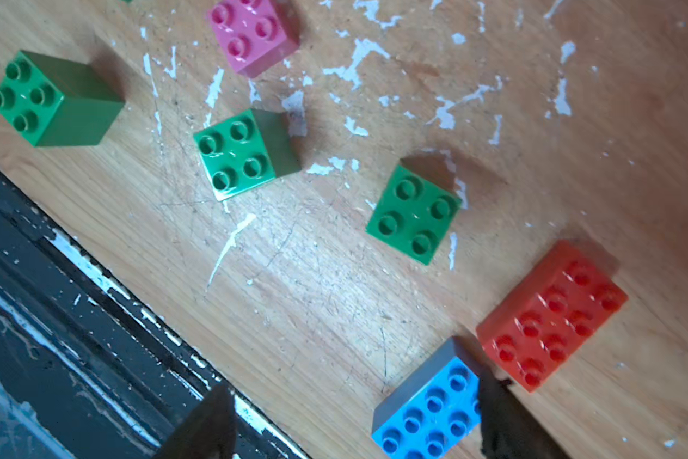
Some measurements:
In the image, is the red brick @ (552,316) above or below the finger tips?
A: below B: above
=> B
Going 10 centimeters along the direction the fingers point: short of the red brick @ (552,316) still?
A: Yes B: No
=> B
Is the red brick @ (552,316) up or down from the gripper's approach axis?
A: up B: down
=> B
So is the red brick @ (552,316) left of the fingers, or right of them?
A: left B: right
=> B
